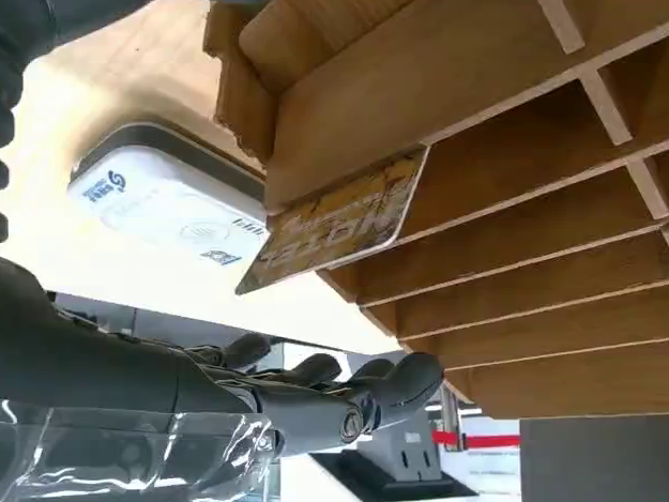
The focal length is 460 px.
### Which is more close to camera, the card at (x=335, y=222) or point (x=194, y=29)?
the card at (x=335, y=222)

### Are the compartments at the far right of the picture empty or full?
Empty

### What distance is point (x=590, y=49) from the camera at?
9.2 cm

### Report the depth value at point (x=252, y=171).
27.0 cm

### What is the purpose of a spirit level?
A spirit level is used to check whether a surface is horizontal or vertical.

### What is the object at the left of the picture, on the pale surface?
A white, rounded electronic device

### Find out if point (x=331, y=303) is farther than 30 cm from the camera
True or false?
true

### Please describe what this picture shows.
Dark robotic hands are near a slotted wooden rack, with a gold and brown card at the rack's edge and a white, rounded device on a pale surface.

